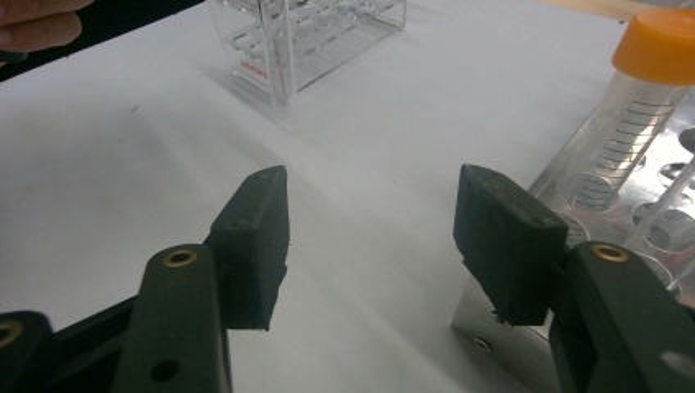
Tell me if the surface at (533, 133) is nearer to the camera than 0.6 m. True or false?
True
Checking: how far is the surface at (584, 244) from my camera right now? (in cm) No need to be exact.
Around 7 cm
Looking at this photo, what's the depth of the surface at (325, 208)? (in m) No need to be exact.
Around 0.22 m
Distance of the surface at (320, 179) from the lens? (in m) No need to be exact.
Around 0.23 m
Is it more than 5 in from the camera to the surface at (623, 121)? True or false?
False
